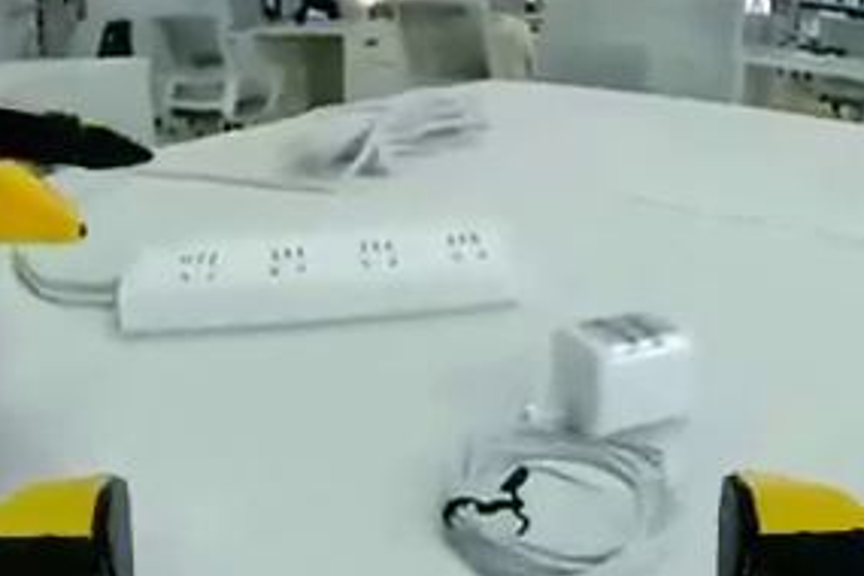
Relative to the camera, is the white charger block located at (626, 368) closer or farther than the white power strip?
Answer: Closer
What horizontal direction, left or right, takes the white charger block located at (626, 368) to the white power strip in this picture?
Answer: Left
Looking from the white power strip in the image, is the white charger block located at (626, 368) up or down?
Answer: Down
